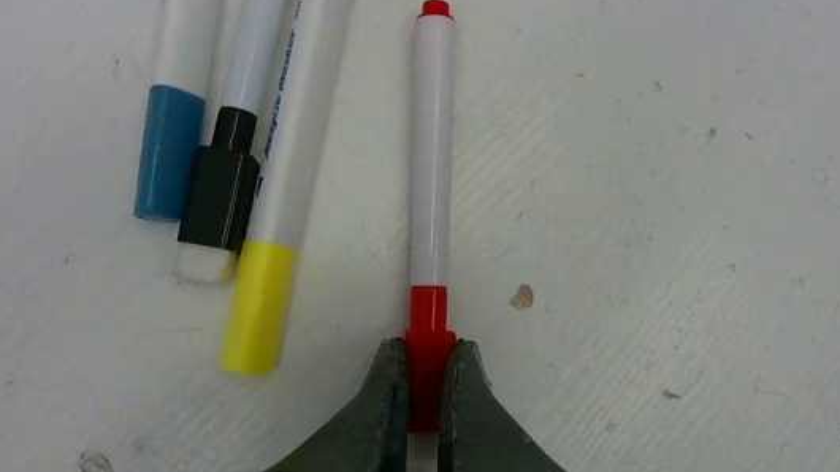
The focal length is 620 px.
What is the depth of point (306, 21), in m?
0.149
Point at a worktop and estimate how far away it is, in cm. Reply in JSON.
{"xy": [723, 181], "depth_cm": 17.1}
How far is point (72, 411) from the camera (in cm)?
14.0
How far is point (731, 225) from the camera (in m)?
0.170
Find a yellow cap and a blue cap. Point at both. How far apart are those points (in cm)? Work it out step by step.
Yellow cap: at (260, 308), depth ≈ 14.2 cm
Blue cap: at (168, 152), depth ≈ 14.0 cm
Difference across the image ≈ 4.1 cm
Depth difference = 14.2 - 14.0 = 0.2 cm
Straight-line distance = sqrt(difference across the image^2 + depth difference^2) = sqrt(4.1^2 + 0.2^2) = 4.1 cm
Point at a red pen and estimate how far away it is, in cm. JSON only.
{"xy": [431, 149], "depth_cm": 15.2}
